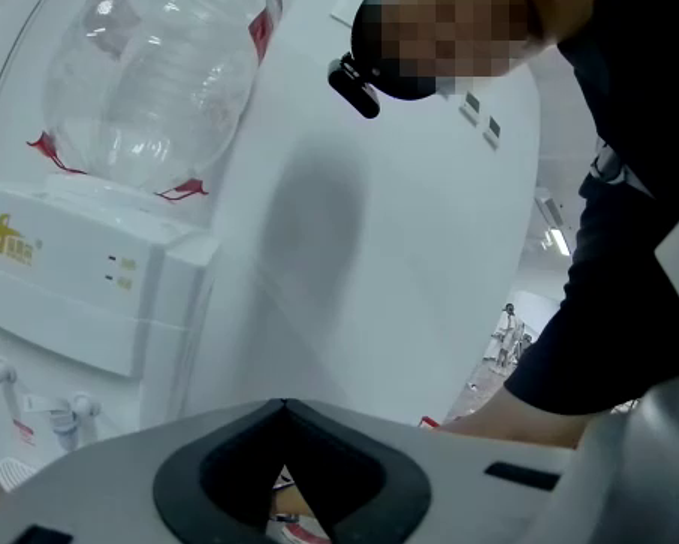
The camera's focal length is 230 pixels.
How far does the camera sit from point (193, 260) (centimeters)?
12
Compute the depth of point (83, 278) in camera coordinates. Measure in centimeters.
8
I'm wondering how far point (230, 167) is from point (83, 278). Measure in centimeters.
34
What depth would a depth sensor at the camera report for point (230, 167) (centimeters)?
36
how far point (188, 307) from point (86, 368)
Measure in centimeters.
12
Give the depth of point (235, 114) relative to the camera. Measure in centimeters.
28
